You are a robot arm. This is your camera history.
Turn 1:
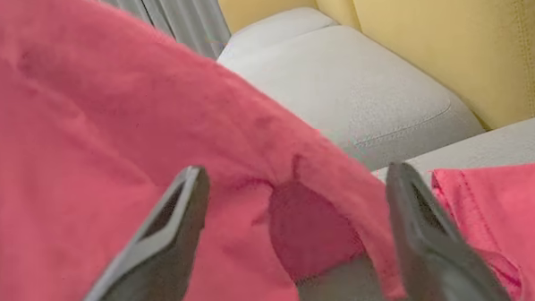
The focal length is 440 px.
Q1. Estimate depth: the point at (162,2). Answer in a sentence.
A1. The distance between the lens and the point at (162,2) is 355.8 cm.

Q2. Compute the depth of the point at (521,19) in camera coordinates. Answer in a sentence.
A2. The camera is separated from the point at (521,19) by 51.3 cm.

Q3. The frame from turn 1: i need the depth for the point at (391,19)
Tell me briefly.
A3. The depth at the point at (391,19) is 103.0 cm.

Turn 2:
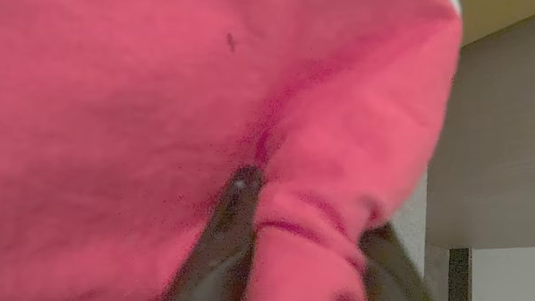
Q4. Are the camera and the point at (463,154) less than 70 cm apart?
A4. yes

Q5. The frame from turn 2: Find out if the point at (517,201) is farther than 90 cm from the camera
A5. no

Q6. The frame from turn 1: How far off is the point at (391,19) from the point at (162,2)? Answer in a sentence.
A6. The vector from the point at (162,2) to the point at (391,19) has a length of 290.3 cm.

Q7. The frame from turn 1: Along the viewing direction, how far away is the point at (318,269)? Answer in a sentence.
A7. Relative to the camera, the point at (318,269) sits at a depth of 31.0 cm.

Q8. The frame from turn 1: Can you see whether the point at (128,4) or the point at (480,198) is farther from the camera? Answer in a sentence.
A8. Of the point at (128,4) and the point at (480,198), the one farther from the camera is the point at (128,4).

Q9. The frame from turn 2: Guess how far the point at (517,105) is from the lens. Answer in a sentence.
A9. Seen from the camera, the point at (517,105) lies at a depth of 47.1 cm.

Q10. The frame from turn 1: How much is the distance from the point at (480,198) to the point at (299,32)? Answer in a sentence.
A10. The point at (480,198) and the point at (299,32) sit about 162.0 cm from each other.

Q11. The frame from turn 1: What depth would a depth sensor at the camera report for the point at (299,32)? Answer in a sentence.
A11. The distance from the camera to the point at (299,32) is 178.6 cm.

